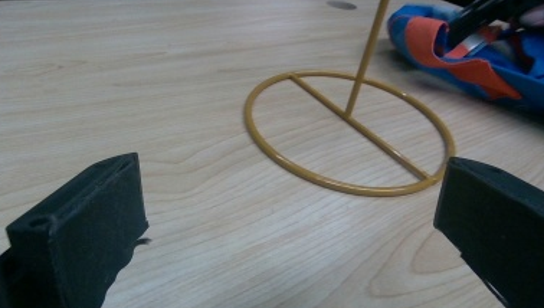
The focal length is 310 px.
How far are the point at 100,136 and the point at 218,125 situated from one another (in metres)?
0.079

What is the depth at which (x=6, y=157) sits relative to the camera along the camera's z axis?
17.9 centimetres

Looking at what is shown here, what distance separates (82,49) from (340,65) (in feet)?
0.848

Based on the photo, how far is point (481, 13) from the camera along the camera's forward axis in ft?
1.124

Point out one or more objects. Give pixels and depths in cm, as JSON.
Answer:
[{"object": "cap", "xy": [524, 78], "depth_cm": 26.7}, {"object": "stand", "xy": [361, 125], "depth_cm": 24.1}]

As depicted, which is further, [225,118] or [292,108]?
[292,108]

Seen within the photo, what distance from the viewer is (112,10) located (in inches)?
15.20

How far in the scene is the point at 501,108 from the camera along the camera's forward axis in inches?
11.75

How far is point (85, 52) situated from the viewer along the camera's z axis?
29.2 cm

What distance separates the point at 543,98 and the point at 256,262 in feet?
0.921

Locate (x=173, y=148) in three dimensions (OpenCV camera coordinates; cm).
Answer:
(-6.4, -0.3, 20.2)

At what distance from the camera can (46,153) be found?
18.5 centimetres

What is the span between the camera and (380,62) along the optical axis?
35.1cm

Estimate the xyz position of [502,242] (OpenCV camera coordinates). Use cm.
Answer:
(5.2, 2.0, 7.2)

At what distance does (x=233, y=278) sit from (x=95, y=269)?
83 mm

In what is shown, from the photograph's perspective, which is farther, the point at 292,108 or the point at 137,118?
the point at 292,108

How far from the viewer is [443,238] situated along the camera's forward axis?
171mm

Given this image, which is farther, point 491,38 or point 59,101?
point 491,38
